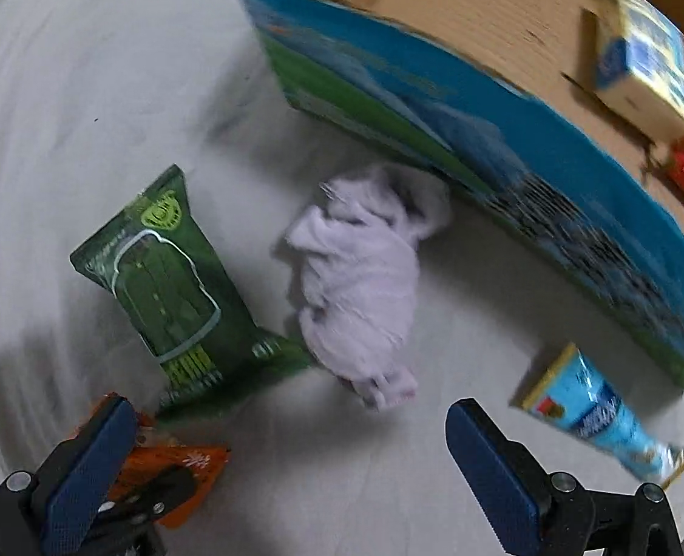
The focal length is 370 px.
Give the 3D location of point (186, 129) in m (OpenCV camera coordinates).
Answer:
(-0.079, -0.079, 0.174)

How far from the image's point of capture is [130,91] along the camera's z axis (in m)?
0.174

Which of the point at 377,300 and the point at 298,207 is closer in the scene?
the point at 377,300

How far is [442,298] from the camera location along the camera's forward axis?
173mm

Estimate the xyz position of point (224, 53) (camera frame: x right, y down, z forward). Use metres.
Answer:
(-0.061, -0.126, 0.175)

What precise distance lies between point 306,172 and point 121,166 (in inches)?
4.08

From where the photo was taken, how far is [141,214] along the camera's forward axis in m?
0.158

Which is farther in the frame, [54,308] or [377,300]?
[54,308]

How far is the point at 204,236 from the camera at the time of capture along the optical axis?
0.167 metres

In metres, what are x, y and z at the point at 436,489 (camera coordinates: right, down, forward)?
(0.054, 0.111, 0.173)

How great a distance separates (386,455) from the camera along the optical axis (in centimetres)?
17.3

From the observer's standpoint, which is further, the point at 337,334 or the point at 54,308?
the point at 54,308

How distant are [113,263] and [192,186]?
0.182 feet

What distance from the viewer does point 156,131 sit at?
0.572 ft

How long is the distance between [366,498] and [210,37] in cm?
27.0

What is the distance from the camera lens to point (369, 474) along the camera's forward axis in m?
0.173

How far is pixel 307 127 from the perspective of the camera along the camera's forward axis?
174 millimetres

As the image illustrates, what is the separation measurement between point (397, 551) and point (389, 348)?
0.427 feet

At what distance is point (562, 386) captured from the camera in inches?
6.49

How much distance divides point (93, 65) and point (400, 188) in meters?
0.207

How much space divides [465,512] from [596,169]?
0.184m
